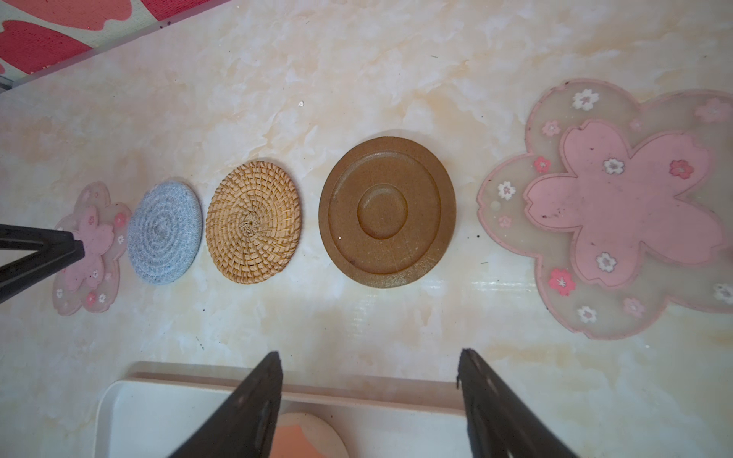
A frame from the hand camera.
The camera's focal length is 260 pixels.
Question: Along the gripper's forward direction, how far do the fingertips have left to the brown coaster at column 388, row 196 in inches? Roughly is fine. Just the number.
Answer: 5

Question: Say whether the brown coaster at column 388, row 196 is left of the gripper. Write 1 for yes and 0 for no.
Answer: 0

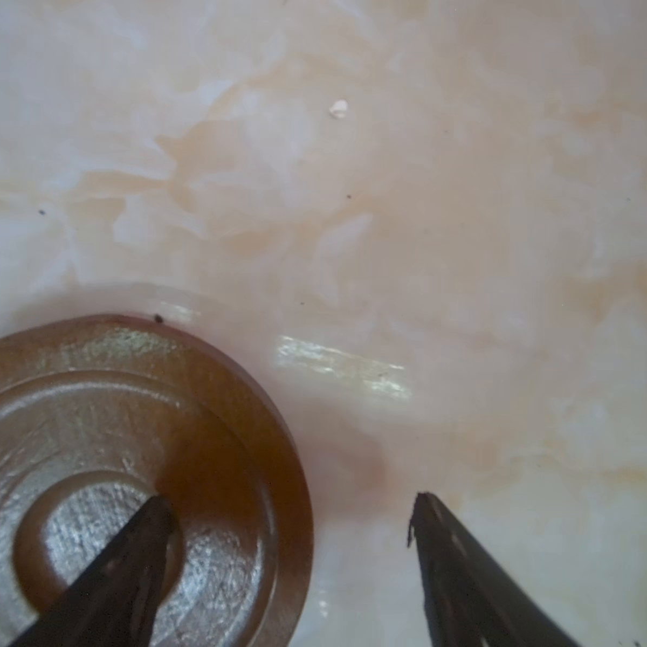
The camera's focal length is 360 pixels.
Question: Say whether the brown coaster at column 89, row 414 is left of the gripper. Write 1 for yes and 0 for no.
Answer: 1

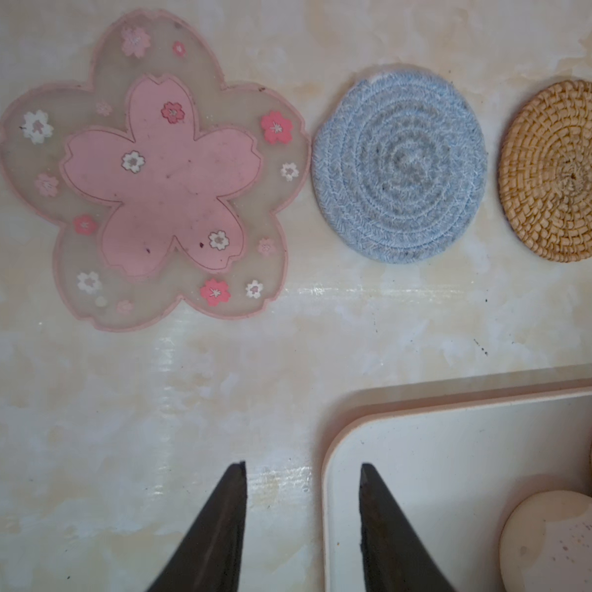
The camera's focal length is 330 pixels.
Question: Say whether the rattan coaster at column 570, row 155 is left of the gripper. Write 1 for yes and 0 for no.
Answer: 0

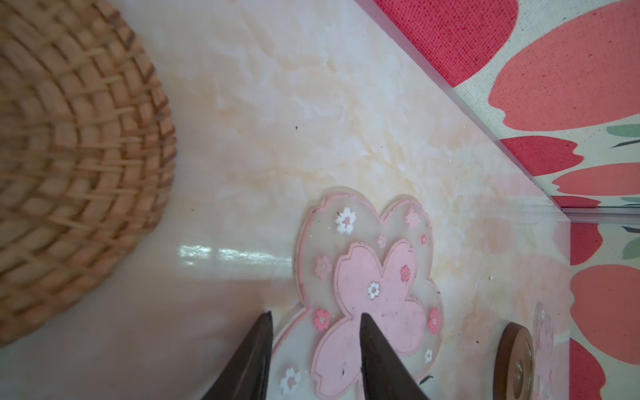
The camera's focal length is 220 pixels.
Question: Say whether the brown coaster at column 514, row 359 is left of the gripper. Write 1 for yes and 0 for no.
Answer: 0

